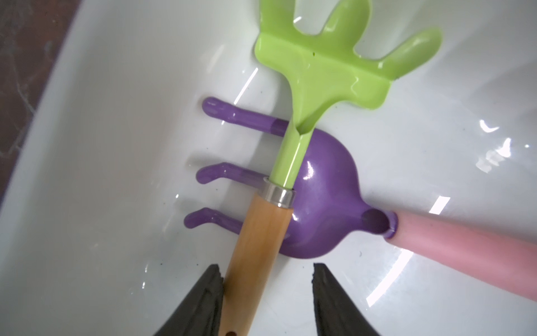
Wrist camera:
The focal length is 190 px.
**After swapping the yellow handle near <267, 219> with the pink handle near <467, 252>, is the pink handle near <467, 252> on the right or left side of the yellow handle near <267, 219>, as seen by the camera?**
left

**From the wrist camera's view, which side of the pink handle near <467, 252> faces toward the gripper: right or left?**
left

